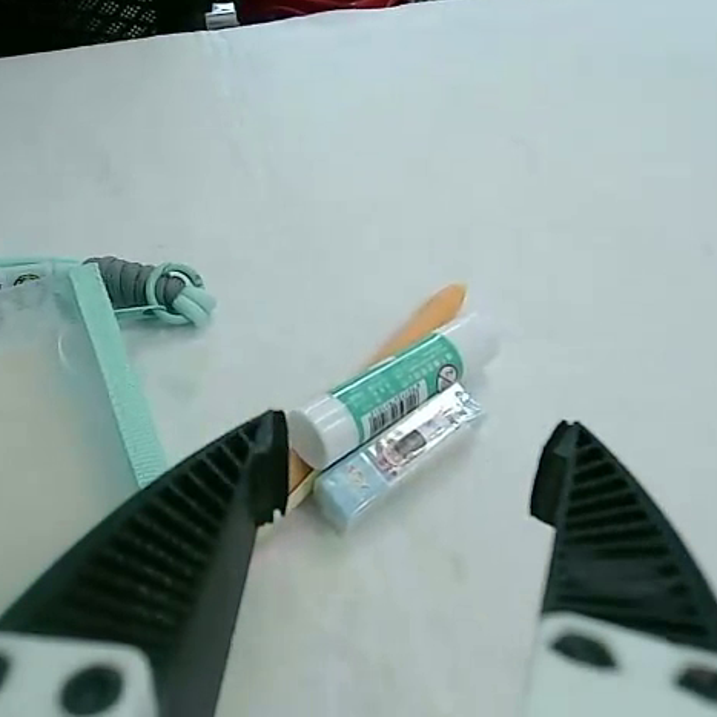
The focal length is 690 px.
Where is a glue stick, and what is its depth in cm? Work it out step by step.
Location: (392, 386)
Edges: (379, 363), (407, 413)
Size in the image = √((407 - 379)² + (413 - 363)²) = 57 px
Actual size ≈ 1.8 cm
Distance = focal length · actual size / size in the image = 690 · 1.8 / 57 = 21.8 cm
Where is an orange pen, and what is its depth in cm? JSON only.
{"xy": [422, 320], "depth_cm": 26.2}
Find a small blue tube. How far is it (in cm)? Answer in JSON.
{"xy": [392, 449], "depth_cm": 20.8}
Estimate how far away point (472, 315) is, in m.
0.258
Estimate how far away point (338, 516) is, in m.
0.203
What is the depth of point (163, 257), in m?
0.283
